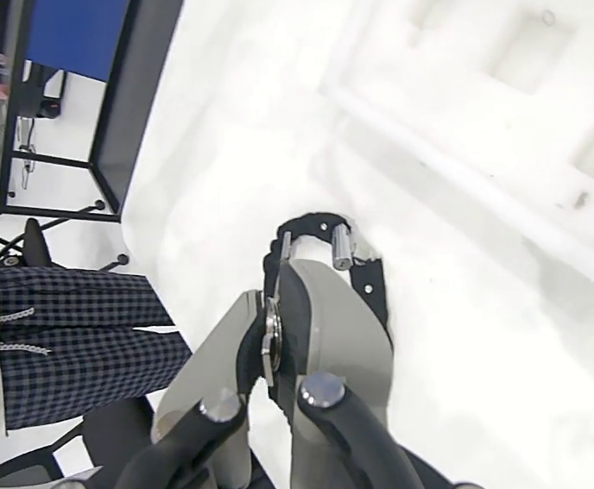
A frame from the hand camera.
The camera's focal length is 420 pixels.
How far is point (357, 267) from me, looking through this camera? Use centimeters. Use a full sentence.

Point (357, 267) has a depth from the camera of 41.1 centimeters.

At what distance from the camera does point (132, 191) appear? Use centimeters. Use a full sentence.

From where the picture was taken, point (132, 191) is about 80.6 centimeters away.

Point (28, 321) vs point (97, 157): is the first one nearer the camera?

Yes.

What distance is point (389, 307) from the camera at? Use centimeters. Use a full sentence.

Point (389, 307) is at a depth of 40.0 centimeters.

Give an estimate of the distance between point (235, 469) and point (357, 267). Use centimeters. Use a full sentence.

Point (235, 469) and point (357, 267) are 33.9 centimeters apart.

Would you say point (235, 469) sits under 5.2 centimeters away from the camera?

No.

Roughly how far is point (132, 191) from point (97, 157) in the actual scene? Use centimeters. Use a full sentence.

Taking depth into account, point (132, 191) and point (97, 157) are 73.8 centimeters apart.

